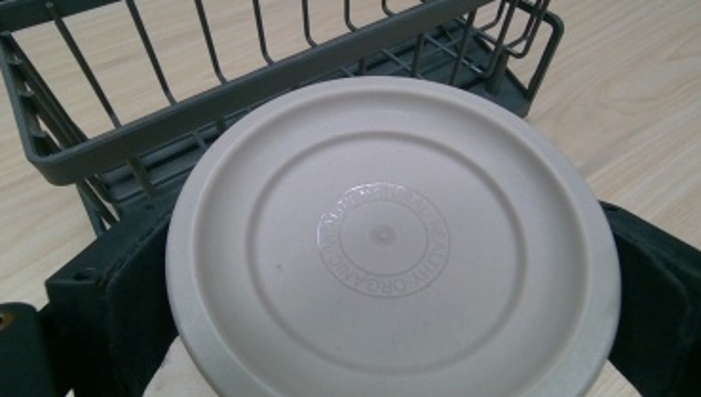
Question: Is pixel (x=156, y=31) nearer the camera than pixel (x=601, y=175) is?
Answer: no

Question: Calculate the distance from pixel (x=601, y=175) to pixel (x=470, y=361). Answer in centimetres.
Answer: 20.5 cm

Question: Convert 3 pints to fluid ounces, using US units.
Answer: Three US pints is 48 US fluid ounces.

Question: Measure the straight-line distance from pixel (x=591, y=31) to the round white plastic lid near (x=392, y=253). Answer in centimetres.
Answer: 32.5 cm

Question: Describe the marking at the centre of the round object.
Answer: It has a raised ring of lettering between two circles, including the words "HEALTHY" and "ORGANIC".

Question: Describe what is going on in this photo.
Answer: A round, off-white plate or lid is held between the dark jaws of a gripper. Behind it, a dark grey wire basket sits on a surface with a light wood grain.

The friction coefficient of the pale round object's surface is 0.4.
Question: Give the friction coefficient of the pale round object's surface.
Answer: 0.4

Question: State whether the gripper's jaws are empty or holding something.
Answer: Holding something

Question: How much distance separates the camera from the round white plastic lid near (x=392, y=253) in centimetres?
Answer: 7.9 cm

